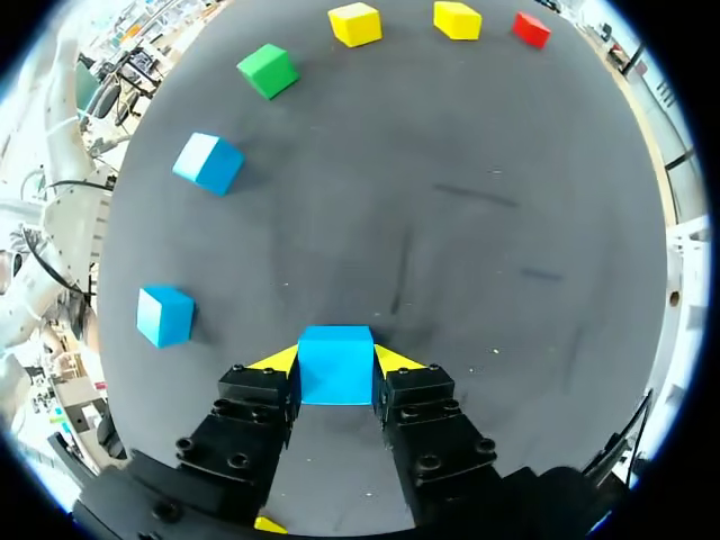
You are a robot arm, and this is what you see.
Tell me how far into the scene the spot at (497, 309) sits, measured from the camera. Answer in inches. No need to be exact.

4 inches

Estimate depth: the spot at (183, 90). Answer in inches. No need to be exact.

7 inches

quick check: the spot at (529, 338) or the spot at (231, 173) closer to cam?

the spot at (529, 338)

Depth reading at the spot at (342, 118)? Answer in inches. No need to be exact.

5 inches

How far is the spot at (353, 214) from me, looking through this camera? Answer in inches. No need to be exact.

5 inches

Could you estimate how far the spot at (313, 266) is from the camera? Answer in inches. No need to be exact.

5 inches

